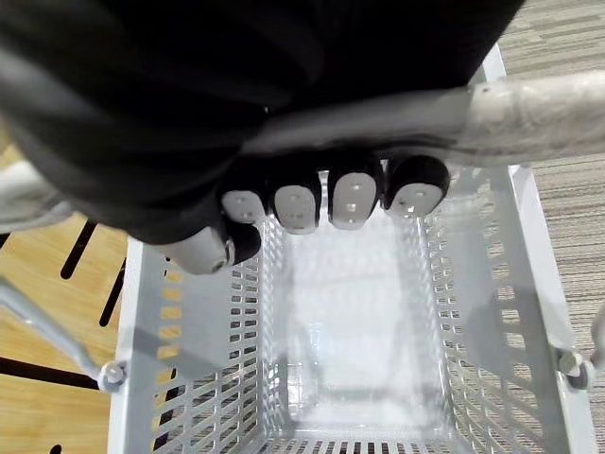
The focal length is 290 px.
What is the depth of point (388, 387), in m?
0.321
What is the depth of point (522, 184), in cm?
15.0
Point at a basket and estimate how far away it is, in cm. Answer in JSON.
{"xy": [406, 336], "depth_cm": 33.2}
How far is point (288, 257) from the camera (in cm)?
38.4
